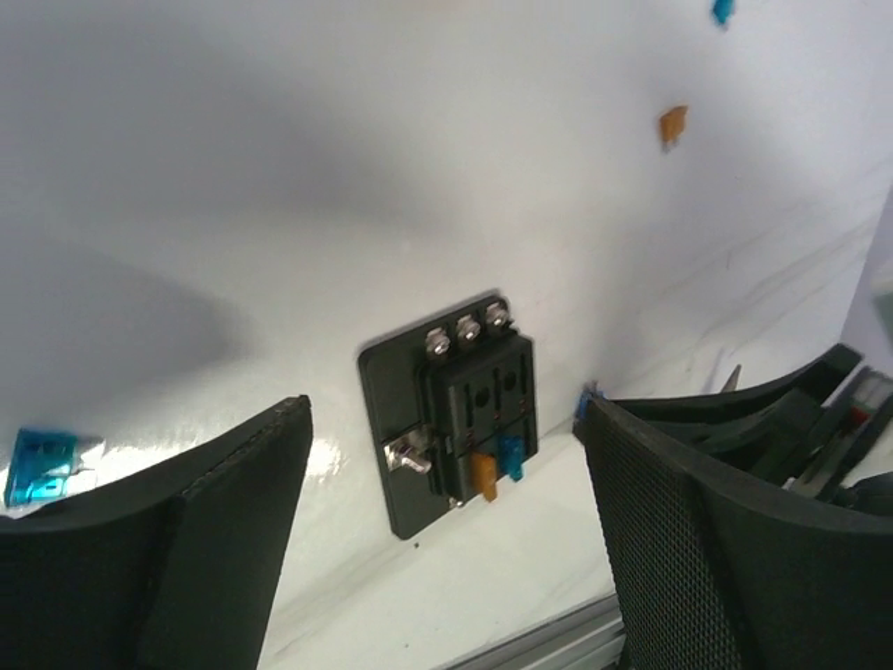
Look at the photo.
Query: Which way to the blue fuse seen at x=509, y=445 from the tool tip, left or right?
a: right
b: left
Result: a
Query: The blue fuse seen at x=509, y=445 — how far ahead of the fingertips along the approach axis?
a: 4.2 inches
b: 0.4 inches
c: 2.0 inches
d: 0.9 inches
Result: d
